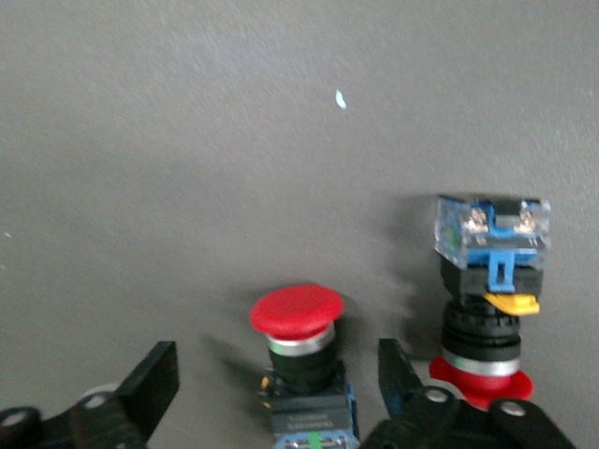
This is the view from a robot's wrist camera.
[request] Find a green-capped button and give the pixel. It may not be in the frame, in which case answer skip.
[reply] skip
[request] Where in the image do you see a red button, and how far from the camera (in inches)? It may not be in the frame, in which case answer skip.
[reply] column 300, row 351, 6 inches
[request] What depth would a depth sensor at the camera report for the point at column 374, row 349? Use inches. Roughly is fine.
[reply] roughly 7 inches
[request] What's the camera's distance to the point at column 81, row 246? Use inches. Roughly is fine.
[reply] roughly 7 inches
